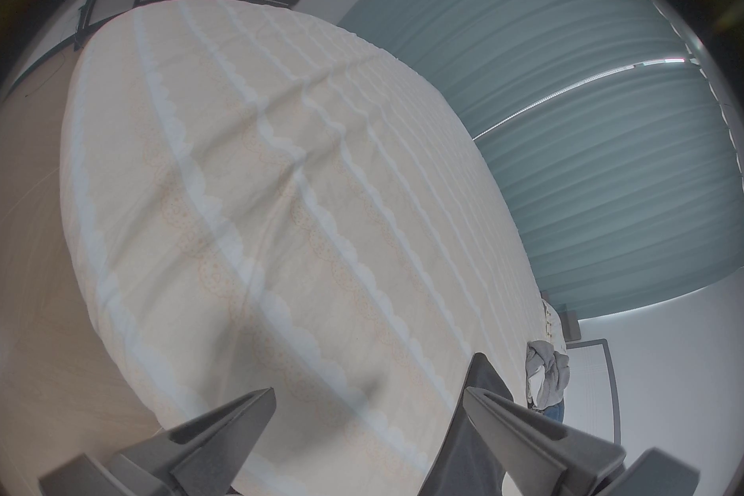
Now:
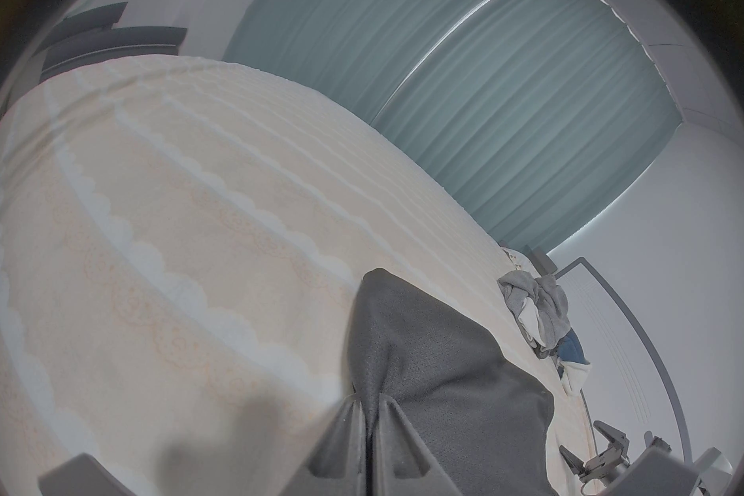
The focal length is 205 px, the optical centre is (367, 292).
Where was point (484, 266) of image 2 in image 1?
[522, 327]
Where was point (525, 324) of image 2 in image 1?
[531, 385]
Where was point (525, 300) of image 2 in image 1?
[539, 367]
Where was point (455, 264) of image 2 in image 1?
[508, 333]
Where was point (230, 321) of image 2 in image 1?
[439, 380]
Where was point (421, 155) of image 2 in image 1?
[509, 185]
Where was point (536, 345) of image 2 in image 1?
[531, 402]
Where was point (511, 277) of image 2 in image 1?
[538, 345]
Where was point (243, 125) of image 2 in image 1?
[427, 196]
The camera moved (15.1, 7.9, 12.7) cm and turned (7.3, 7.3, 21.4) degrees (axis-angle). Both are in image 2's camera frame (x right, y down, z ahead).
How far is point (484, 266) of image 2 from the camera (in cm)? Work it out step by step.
Same point in image 1: (522, 327)
Lens distortion: too large to triangulate
Estimated depth ≈ 47.9 cm
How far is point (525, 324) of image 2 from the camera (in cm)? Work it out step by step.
Same point in image 1: (531, 385)
Lens distortion: too large to triangulate
Estimated depth ≈ 38.4 cm
